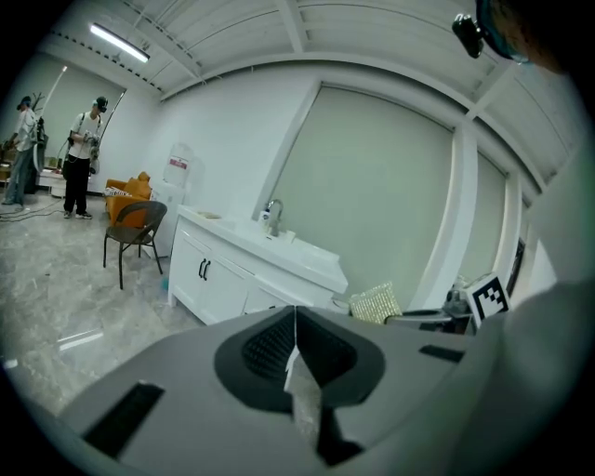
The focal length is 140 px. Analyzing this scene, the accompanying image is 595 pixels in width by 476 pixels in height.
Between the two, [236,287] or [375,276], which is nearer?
[236,287]

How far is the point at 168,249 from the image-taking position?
135.6 centimetres

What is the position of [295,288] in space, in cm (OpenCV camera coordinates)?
(-0.4, 21.4, 57.2)

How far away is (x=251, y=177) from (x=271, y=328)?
50.28 inches

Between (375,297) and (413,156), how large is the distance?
4.911 feet

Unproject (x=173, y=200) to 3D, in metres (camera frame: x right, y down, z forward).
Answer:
(-1.356, -0.419, 1.229)

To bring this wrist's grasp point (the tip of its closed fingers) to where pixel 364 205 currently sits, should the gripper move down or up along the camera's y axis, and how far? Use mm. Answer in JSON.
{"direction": "up", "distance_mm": 324}

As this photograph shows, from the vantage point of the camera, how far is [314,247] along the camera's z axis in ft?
3.349

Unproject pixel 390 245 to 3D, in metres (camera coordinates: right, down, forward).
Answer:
(0.794, 0.065, 1.042)

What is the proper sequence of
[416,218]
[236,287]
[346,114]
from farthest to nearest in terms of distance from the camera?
1. [346,114]
2. [416,218]
3. [236,287]

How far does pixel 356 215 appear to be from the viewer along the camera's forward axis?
3.624 ft

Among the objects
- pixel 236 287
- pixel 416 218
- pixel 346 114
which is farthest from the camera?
pixel 346 114

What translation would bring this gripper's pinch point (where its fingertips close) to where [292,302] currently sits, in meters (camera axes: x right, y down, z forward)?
(-0.024, 0.222, 0.455)

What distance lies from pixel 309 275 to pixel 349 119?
151.3 cm

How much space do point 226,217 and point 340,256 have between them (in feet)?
3.242

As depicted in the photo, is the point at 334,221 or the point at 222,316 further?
the point at 334,221

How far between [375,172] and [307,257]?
0.945m

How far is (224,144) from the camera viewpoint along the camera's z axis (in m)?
1.224

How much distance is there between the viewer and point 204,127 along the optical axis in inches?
51.75

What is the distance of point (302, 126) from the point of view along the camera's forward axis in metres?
1.197

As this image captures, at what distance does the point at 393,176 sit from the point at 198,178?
1972mm

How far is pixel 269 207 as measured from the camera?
1016mm

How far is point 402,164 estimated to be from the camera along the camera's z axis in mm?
1001

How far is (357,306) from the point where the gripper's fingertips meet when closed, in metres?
0.170

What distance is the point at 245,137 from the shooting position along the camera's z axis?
1.158 metres

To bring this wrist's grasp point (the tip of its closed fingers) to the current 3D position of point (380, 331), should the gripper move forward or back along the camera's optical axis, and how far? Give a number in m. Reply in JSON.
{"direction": "back", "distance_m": 0.053}

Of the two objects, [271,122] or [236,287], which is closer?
[236,287]
